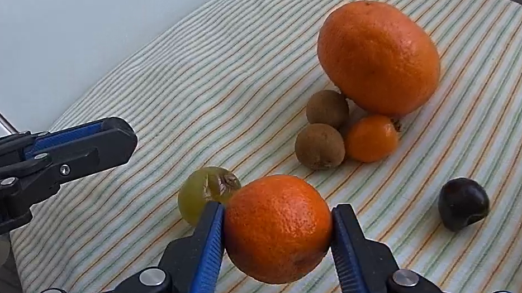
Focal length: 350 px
Prompt: If a vertical crop line were drawn between the small tangerine located at (371, 139) and the mandarin located at (278, 228), which side, right or left, should you keep to retain the small tangerine located at (371, 139)?
Response: right

Prompt: Suppose the dark plum-like fruit located at (463, 204) is centered in the frame; which way should the camera turn to center the mandarin located at (278, 228) instead, left or right?
Response: left

Prompt: Keeping the small tangerine located at (371, 139) visible while masking the dark plum-like fruit located at (463, 204), from which side of the image should a card slide in: right or left?
Response: right

Prompt: If a scanner read this picture from top to bottom, which of the mandarin located at (278, 228) or the small tangerine located at (371, 139) would get scanned first?
Response: the small tangerine

Prompt: If the items were listed from top to bottom as they appear in the image, would the mandarin located at (278, 228) come after the small tangerine located at (371, 139)?
Response: yes

